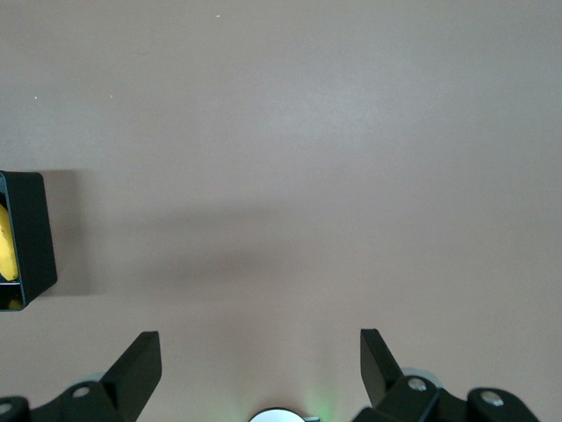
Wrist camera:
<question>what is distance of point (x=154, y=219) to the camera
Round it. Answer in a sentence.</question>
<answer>In this image, the depth of point (x=154, y=219) is roughly 65 cm.</answer>
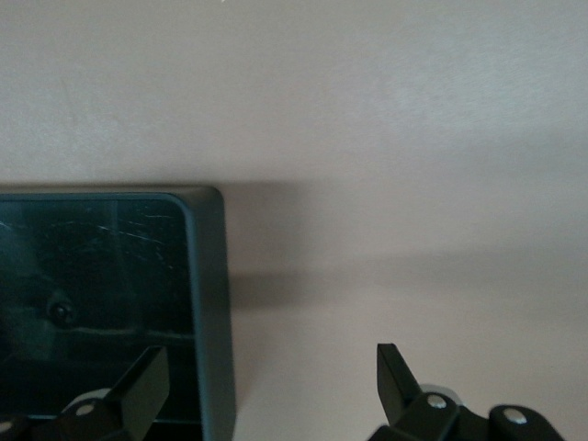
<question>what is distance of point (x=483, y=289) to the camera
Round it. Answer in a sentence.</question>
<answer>In this image, the depth of point (x=483, y=289) is roughly 28 cm.</answer>
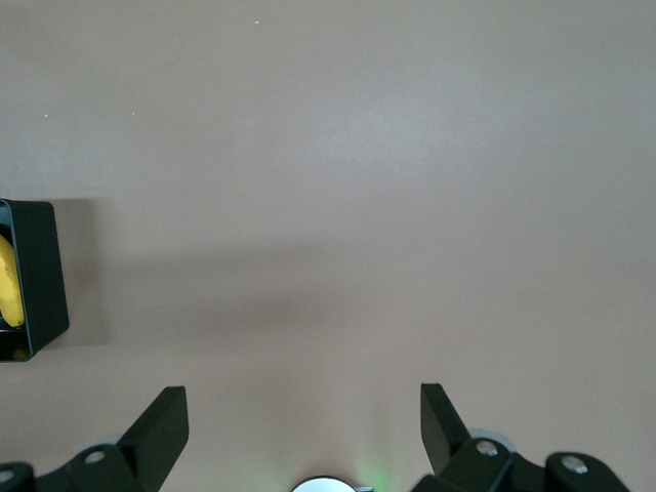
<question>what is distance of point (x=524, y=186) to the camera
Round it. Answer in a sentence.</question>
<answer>In this image, the depth of point (x=524, y=186) is roughly 64 cm.</answer>
